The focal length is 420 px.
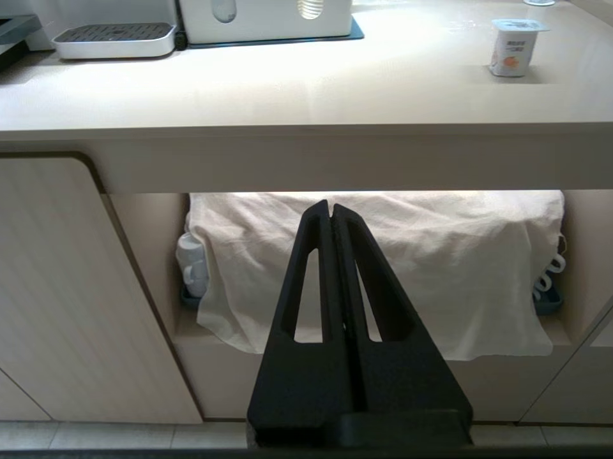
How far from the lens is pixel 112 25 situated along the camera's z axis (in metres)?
0.71

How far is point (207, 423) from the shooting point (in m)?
1.11

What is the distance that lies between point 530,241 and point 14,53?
37.43 inches

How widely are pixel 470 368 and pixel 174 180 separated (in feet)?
2.37

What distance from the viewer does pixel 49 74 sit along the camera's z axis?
0.62 metres

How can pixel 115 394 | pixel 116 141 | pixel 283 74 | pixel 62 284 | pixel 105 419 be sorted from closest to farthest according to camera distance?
pixel 116 141 < pixel 283 74 < pixel 62 284 < pixel 115 394 < pixel 105 419

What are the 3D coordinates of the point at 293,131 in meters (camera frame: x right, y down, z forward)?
(-0.016, -0.118, 0.497)

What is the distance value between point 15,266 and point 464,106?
71.4 centimetres

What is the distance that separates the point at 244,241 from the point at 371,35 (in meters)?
0.44

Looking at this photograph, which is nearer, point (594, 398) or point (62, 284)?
point (62, 284)

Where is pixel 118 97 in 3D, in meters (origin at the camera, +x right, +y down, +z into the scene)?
(-0.257, -0.181, 0.560)

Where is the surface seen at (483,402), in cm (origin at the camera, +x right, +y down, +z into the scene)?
(43.0, 42.1, 100.8)

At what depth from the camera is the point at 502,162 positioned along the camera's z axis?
52.5 centimetres

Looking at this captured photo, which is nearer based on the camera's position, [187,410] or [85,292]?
[85,292]

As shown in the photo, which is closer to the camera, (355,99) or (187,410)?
(355,99)

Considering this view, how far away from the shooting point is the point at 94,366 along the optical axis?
2.891ft

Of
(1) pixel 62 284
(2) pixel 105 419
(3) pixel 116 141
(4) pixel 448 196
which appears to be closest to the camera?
(3) pixel 116 141

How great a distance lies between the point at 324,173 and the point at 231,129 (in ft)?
0.42

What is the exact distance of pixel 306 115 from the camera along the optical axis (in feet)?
1.67

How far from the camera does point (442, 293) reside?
0.82m

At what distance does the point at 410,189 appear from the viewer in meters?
0.56

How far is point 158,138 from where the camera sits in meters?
0.50

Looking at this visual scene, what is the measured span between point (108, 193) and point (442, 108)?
45.7 cm
